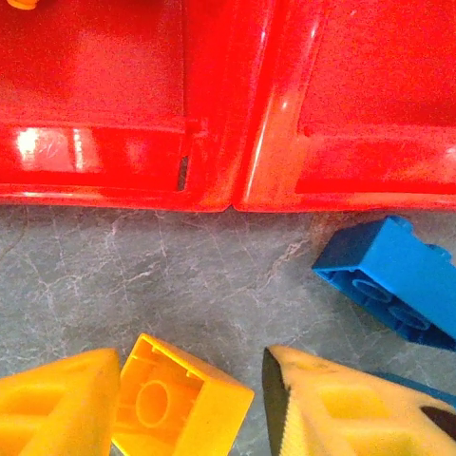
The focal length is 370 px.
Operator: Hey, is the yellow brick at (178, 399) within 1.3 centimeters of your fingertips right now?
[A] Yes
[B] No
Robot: B
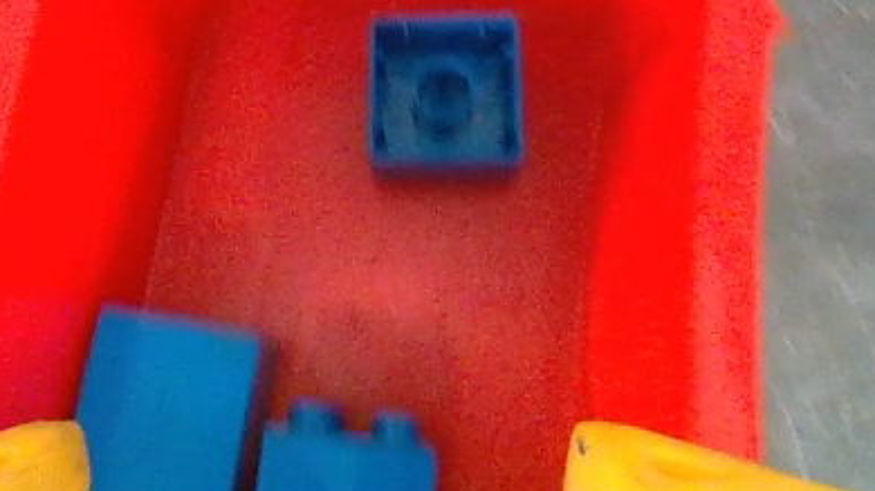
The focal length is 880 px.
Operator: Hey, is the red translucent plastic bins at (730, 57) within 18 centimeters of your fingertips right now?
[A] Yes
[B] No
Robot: A
